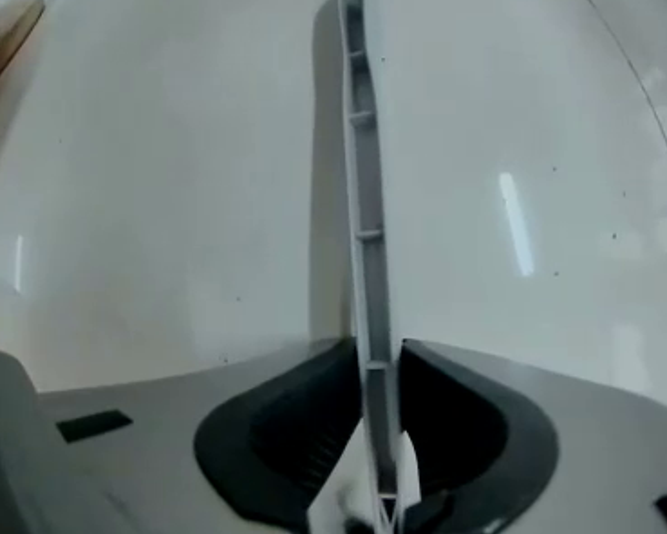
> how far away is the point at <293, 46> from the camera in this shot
0.114m
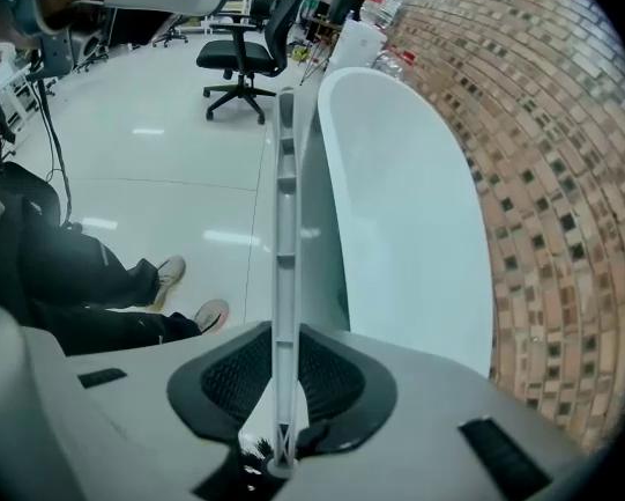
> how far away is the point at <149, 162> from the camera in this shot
0.734m
